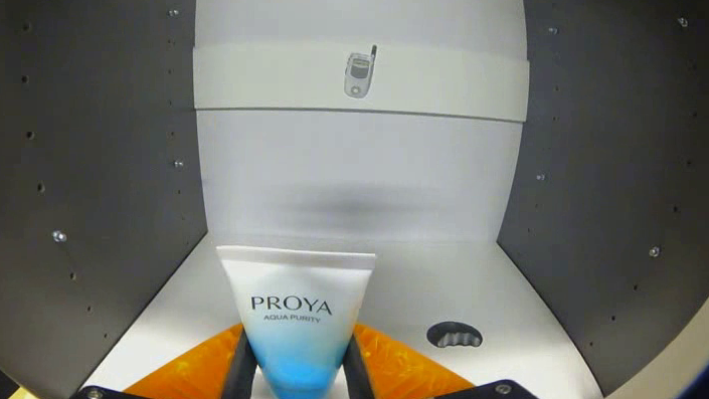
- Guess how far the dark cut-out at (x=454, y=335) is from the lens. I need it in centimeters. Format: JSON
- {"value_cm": 23}
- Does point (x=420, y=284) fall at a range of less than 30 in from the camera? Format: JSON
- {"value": true}
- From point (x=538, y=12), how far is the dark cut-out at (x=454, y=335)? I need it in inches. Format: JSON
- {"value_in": 13}
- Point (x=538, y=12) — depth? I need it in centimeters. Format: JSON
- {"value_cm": 24}
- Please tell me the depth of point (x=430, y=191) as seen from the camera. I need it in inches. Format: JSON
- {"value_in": 13}
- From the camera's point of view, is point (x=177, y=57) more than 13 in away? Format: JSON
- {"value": false}
